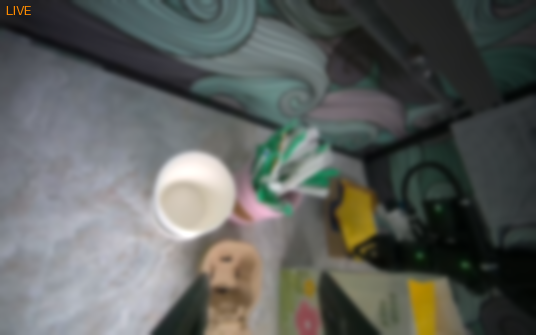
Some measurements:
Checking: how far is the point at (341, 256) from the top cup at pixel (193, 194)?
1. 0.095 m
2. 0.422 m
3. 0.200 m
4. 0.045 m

2

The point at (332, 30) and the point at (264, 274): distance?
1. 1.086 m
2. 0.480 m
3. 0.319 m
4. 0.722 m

2

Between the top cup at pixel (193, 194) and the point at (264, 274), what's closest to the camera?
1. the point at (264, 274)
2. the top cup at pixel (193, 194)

2

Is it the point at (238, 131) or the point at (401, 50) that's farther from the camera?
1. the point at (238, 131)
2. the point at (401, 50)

1

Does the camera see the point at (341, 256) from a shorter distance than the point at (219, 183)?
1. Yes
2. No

2

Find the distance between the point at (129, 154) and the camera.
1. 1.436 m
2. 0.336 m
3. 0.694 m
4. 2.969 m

2

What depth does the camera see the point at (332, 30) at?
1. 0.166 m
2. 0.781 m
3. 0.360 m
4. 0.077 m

3

